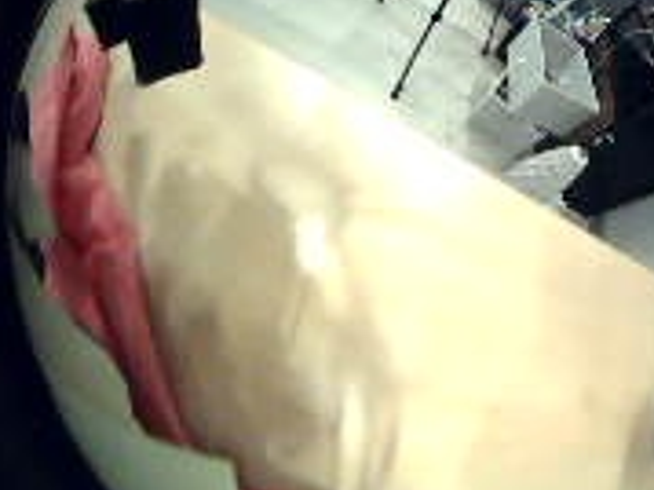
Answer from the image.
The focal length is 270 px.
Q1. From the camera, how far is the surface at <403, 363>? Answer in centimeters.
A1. It's about 14 centimeters away.

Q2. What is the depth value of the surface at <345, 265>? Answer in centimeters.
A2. About 15 centimeters from the camera.

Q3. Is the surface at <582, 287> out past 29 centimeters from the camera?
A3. No.

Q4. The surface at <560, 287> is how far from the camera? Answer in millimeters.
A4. The camera is 142 millimeters from the surface at <560, 287>.

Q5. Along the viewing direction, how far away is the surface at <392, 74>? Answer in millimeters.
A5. 1016 millimeters.

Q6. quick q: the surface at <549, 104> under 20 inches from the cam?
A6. No.

